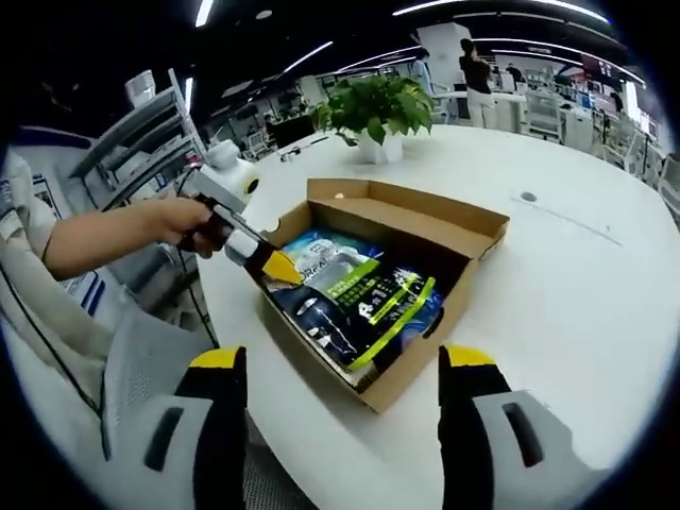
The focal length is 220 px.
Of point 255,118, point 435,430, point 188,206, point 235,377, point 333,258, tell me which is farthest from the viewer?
point 255,118

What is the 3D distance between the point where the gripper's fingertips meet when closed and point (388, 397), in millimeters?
86

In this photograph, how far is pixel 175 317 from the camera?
1443mm

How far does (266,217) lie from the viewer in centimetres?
61.9

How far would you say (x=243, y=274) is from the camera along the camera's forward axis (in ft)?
1.42

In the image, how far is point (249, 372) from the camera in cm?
25.5

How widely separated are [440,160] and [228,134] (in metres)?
6.43

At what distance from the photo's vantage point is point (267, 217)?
61.7cm

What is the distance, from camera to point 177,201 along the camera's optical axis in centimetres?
22.1

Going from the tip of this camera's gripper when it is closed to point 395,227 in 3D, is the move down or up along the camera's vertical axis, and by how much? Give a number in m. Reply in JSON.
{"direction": "up", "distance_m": 0.082}

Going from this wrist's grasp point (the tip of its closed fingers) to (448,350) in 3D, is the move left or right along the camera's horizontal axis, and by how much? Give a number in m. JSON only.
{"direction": "right", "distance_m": 0.040}

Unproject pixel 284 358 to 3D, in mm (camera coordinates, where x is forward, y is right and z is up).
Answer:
(261, -74, -140)

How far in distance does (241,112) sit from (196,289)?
549.0cm

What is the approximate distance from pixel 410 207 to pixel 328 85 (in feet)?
21.96

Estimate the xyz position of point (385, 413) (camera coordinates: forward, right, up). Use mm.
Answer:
(177, 44, -162)

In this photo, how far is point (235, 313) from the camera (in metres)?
0.35

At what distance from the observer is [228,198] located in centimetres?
23.6

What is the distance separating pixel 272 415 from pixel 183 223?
0.25m

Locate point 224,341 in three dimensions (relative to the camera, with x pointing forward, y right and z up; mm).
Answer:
(309, -190, -147)

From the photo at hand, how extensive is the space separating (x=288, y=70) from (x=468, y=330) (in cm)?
704.1

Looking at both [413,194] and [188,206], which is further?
[413,194]

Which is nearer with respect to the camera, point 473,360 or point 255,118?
point 473,360

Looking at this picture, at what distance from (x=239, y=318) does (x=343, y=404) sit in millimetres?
231

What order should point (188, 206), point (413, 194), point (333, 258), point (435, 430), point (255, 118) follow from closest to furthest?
point (435, 430) → point (188, 206) → point (333, 258) → point (413, 194) → point (255, 118)

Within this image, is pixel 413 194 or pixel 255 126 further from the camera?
pixel 255 126

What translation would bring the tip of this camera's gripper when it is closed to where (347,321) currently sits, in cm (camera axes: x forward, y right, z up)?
(7.2, -0.5, -0.9)

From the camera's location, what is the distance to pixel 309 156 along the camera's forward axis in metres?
1.03
